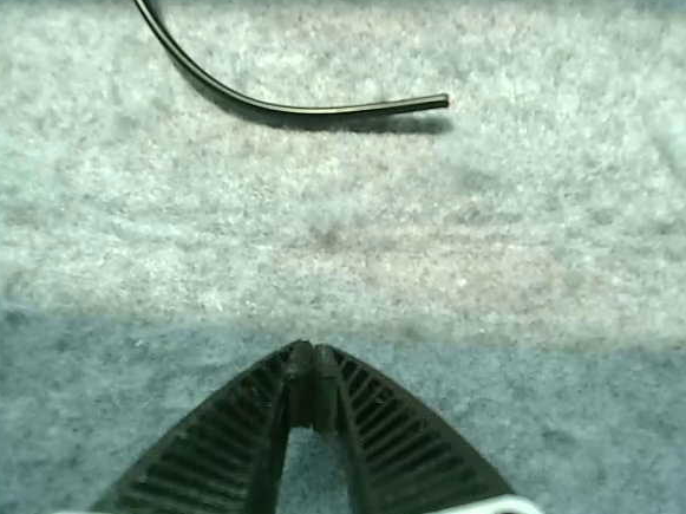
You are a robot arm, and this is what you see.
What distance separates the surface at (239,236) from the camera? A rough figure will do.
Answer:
15 cm
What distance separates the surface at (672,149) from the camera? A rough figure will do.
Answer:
14 cm
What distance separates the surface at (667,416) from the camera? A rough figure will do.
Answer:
13 cm
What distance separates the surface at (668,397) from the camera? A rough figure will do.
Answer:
13 cm
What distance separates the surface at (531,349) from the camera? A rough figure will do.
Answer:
13 cm
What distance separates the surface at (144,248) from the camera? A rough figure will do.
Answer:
15 cm
